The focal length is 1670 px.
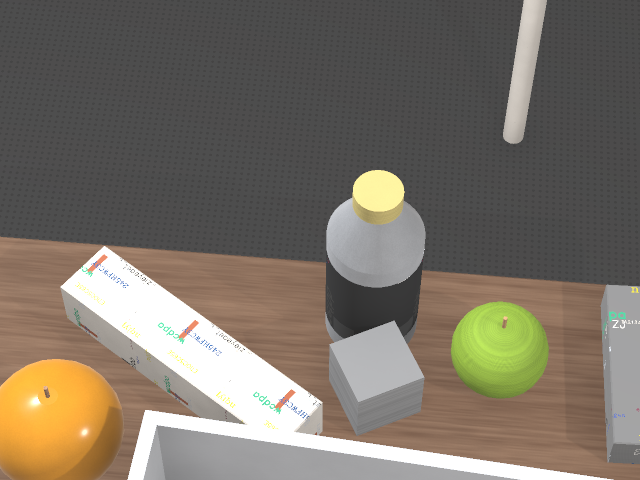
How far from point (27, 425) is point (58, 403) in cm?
2.2

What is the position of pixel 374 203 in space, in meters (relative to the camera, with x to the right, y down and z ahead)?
(0.032, -0.021, 0.967)

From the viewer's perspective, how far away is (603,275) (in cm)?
214.7

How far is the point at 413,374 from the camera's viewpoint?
1.02 m

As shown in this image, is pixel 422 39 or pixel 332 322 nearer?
pixel 332 322

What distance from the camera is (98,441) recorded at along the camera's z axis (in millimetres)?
976

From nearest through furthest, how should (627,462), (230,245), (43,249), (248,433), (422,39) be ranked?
(248,433) → (627,462) → (43,249) → (230,245) → (422,39)

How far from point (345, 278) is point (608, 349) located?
178mm

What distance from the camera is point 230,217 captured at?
2195 millimetres

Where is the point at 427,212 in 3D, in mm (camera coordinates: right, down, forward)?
(142, -36, 2201)

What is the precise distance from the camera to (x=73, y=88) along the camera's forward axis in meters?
2.32

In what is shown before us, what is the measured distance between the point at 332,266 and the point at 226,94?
1325 millimetres

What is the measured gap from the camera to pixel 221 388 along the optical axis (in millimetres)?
1016

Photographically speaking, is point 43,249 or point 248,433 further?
point 43,249

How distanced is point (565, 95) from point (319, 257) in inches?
17.14

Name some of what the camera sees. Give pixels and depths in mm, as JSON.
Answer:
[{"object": "cube", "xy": [375, 378], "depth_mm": 1015}, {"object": "bottle", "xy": [374, 259], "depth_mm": 987}]

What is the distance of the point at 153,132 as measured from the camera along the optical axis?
2.27m

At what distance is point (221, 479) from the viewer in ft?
3.30
